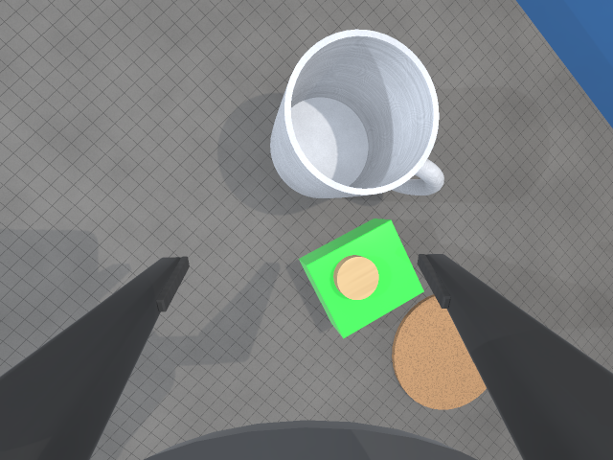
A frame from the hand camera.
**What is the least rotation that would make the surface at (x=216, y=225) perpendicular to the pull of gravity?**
About 0 deg

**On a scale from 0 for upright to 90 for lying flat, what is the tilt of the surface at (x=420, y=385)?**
About 90 deg

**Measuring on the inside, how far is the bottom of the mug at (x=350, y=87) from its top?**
About 8.3 centimeters

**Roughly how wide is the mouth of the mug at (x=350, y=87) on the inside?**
About 6.8 centimeters

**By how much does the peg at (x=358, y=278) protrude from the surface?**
About 0.8 centimeters

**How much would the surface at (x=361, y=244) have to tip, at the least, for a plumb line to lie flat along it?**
About 90 deg

